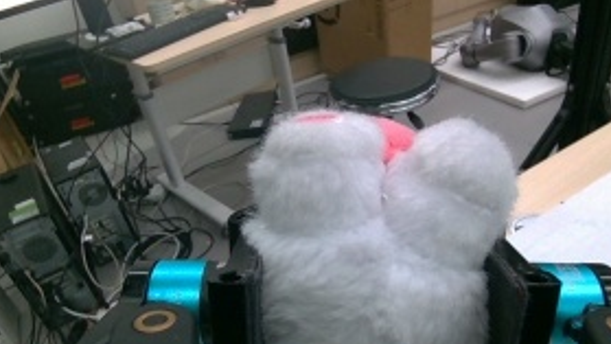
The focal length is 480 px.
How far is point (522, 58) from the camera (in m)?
2.171
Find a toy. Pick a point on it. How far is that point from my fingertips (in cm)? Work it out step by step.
Where the fingertips would meet: pixel (356, 250), depth ≈ 11.4 cm
Toy: pixel (377, 285), depth ≈ 8.0 cm
Forward = object depth - fingertip depth = 8.0 - 11.4 = -3.4 cm
Right of the fingertips ≈ 0.1 cm
Down from the fingertips ≈ 0.4 cm
Total distance = sqrt(forward^2 + right^2 + down^2) = sqrt((-3.4)^2 + 0.1^2 + 0.4^2) = 3.4 cm
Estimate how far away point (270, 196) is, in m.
0.087
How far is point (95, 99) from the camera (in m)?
2.441
